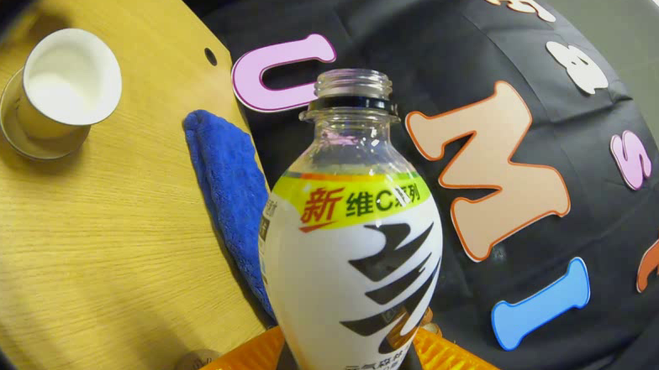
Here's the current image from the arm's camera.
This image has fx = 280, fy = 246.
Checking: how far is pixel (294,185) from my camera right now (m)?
About 0.074 m from the camera.
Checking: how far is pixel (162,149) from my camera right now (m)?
About 0.278 m from the camera.
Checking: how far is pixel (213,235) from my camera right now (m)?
About 0.312 m from the camera.
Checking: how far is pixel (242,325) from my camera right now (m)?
About 0.264 m from the camera.
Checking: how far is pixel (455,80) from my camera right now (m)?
About 0.612 m from the camera.
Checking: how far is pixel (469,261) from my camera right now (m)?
About 0.492 m from the camera.
